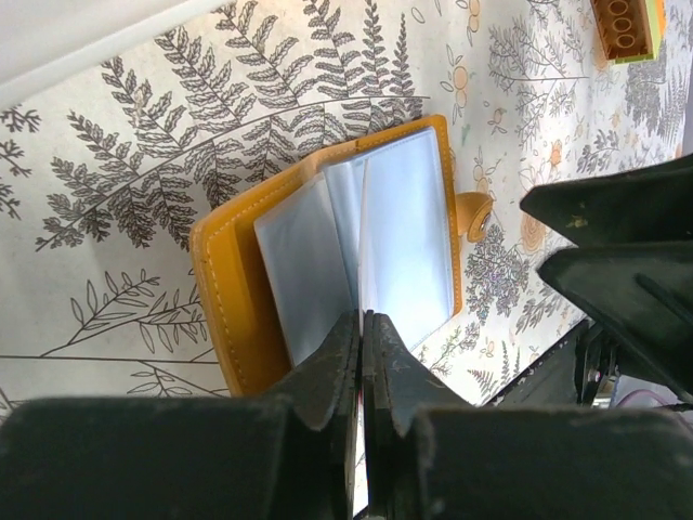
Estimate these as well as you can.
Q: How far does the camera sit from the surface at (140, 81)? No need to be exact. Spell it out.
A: Thirteen centimetres.
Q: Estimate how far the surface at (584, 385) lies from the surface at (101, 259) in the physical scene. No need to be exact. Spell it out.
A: Forty-two centimetres.
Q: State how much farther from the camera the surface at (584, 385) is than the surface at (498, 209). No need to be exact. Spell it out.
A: Fourteen centimetres.
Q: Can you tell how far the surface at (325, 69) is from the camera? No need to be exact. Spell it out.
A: Seventeen centimetres.
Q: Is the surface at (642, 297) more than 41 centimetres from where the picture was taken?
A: No.
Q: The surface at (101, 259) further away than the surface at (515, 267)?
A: No.
